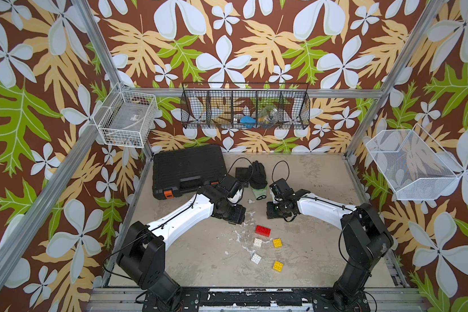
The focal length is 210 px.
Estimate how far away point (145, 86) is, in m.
0.937
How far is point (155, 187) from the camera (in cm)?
99.2
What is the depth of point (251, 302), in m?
0.762
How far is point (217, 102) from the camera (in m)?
0.969
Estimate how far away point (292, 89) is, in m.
0.948
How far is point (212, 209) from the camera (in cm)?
58.8
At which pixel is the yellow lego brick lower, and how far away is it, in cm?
(278, 266), 82.0 cm
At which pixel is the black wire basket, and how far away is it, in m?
(213, 105), 0.988 m
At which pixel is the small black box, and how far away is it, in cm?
(240, 174), 106.1 cm
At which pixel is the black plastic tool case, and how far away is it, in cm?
(176, 172), 107.1 cm
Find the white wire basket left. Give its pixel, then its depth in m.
(126, 119), 0.869 m
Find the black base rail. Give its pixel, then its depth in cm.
(323, 301), 75.5 cm
